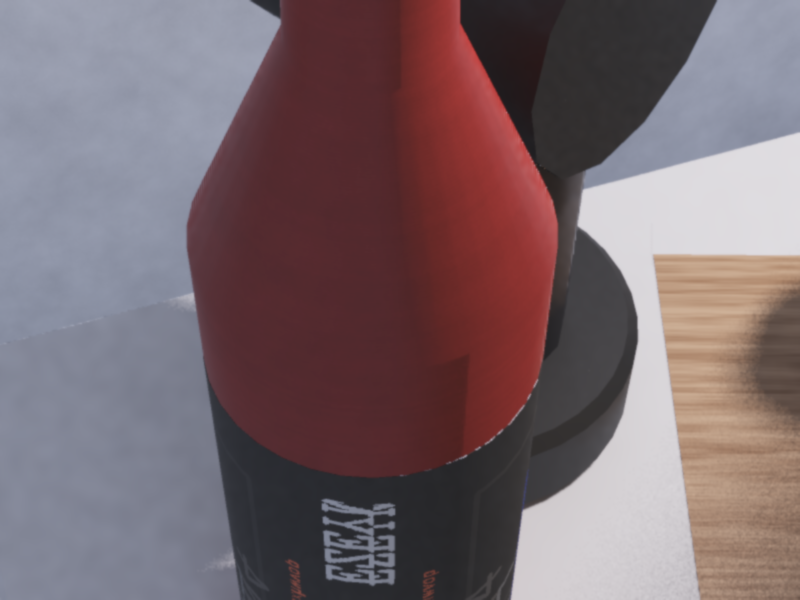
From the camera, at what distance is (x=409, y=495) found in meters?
0.315

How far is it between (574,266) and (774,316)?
0.083 metres

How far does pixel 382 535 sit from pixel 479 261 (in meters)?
0.078

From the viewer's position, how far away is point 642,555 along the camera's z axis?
468 millimetres

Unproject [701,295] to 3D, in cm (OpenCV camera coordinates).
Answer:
(10.8, -0.2, 53.6)

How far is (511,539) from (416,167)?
0.444 feet

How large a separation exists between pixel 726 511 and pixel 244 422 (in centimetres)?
21.9

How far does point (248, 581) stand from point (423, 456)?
3.64 inches

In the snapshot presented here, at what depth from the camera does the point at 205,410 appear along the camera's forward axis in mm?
503

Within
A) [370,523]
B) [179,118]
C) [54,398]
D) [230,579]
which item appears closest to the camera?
[370,523]

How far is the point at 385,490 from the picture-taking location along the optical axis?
31.3cm

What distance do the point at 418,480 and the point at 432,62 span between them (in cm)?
9.6

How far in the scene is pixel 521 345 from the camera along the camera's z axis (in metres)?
0.299

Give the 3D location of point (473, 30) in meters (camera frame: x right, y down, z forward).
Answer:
(0.016, -0.060, 0.331)

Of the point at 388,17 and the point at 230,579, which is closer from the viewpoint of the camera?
the point at 388,17

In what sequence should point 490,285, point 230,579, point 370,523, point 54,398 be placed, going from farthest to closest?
point 54,398, point 230,579, point 370,523, point 490,285

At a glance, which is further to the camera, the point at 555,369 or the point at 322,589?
the point at 555,369

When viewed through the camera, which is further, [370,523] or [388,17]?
[370,523]

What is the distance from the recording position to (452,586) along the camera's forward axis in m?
0.354

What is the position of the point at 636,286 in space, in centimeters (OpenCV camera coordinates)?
(8.6, -0.5, 53.9)

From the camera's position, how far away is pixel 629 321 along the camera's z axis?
0.485 m

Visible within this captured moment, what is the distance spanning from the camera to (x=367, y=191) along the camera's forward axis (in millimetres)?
264

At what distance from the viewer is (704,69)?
1067 millimetres
